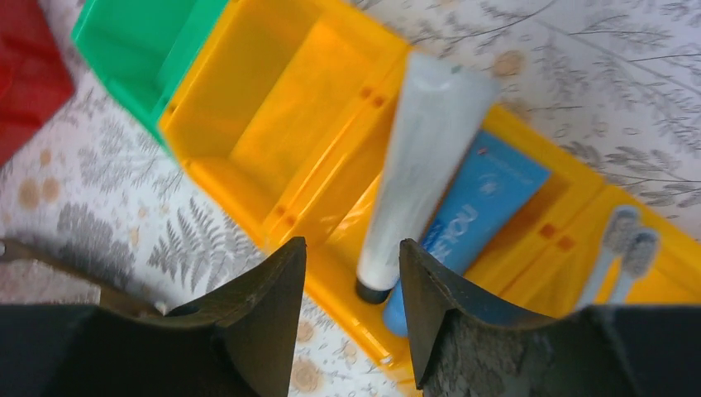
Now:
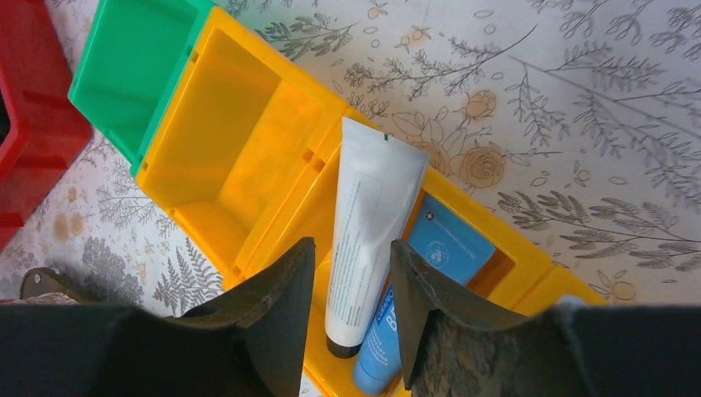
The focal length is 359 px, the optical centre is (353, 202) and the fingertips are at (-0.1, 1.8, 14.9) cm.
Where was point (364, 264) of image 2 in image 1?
[415, 197]
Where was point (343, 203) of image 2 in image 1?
[399, 139]
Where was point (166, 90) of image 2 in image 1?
[184, 37]
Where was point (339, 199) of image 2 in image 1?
[395, 136]
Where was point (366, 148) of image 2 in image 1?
[432, 83]
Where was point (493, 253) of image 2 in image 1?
[548, 178]
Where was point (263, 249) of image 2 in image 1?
[309, 189]
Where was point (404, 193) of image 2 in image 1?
[469, 125]
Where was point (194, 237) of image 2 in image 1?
[211, 191]
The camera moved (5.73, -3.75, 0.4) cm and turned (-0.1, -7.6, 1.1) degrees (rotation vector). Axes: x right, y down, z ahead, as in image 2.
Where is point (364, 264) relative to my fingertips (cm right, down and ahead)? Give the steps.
Match in image 1: (415, 197)
Lens distortion: small
With the camera's turn undone = (415, 197) rotated by (0.1, 7.6, -1.1) degrees = (465, 195)
Shift in x = 465 - 364 = 101 px
Pixels from centre = 465 - 353 = 112 px
Depth = (focal length * move right - pixels from centre * move ahead) / shift = (359 * 5.73 - 112 * 0.4) / 101 = (2057.07 - 44.8) / 101 = 2012.27 / 101 = 19.9 cm
Right of the camera = (x - centre x) * depth / focal length = (364 - 353) * 19.9 / 359 = 0.6 cm
Down from the camera = (y - centre y) * depth / focal length = (264 - 202) * 19.9 / 359 = 3.4 cm
Offset = (right, down, depth) - fingertips = (0.6, 3.4, 19.9) - (-0.1, 1.8, 14.9) = (0.7, 1.6, 5.0) cm
Would closing now pinch that exact spot? no
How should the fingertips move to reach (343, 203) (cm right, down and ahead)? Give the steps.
Match in image 1: (399, 139)
Lens distortion: small
With the camera's turn undone = (399, 139) rotated by (0.1, 7.6, -1.1) degrees = (447, 135)
Shift in x = 447 - 343 = 104 px
Pixels from centre = 447 - 353 = 94 px
Depth = (focal length * move right - pixels from centre * move ahead) / shift = (359 * 5.73 - 94 * 0.4) / 104 = (2057.07 - 37.6) / 104 = 2019.47 / 104 = 19.4 cm
Right of the camera = (x - centre x) * depth / focal length = (343 - 353) * 19.4 / 359 = -0.5 cm
Down from the camera = (y - centre y) * depth / focal length = (203 - 202) * 19.4 / 359 = 0.1 cm
Offset = (right, down, depth) - fingertips = (-0.5, 0.1, 19.4) - (-0.1, 1.8, 14.9) = (-0.4, -1.7, 4.5) cm
Would closing now pinch that exact spot? no
